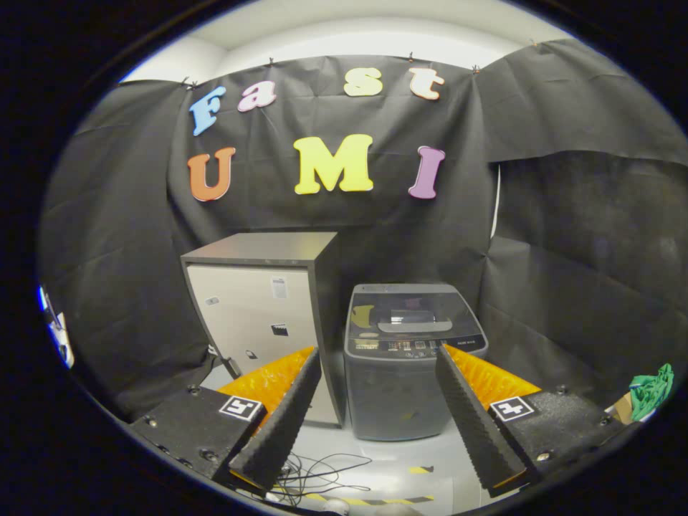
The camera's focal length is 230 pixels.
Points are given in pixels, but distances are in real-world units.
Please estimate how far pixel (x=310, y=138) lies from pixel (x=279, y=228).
approx. 0.497 meters
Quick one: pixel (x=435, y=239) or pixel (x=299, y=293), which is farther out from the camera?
pixel (x=435, y=239)
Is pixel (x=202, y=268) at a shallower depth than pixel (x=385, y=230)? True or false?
true
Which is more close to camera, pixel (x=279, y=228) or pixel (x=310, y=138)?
pixel (x=310, y=138)
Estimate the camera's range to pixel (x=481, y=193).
approx. 0.895 meters
